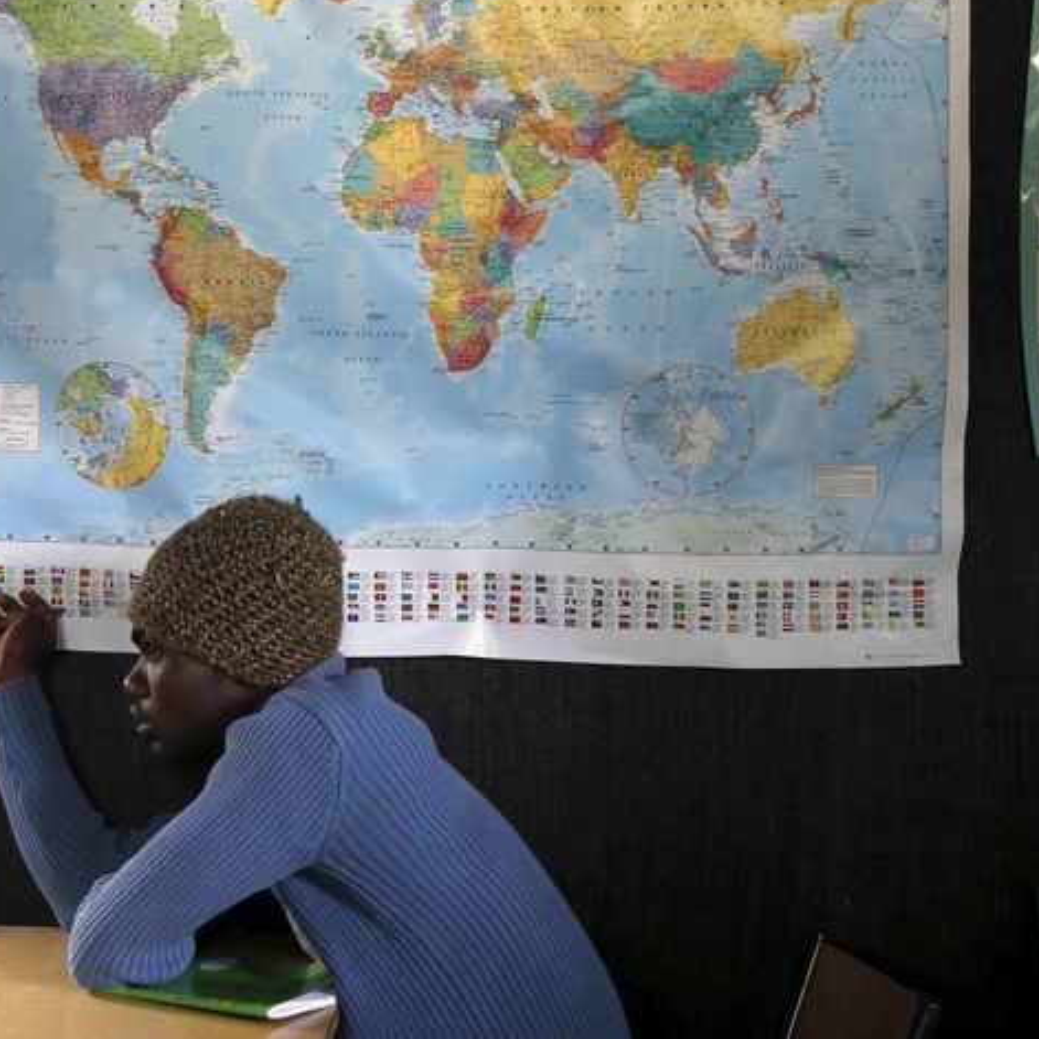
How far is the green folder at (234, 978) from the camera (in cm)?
168.4
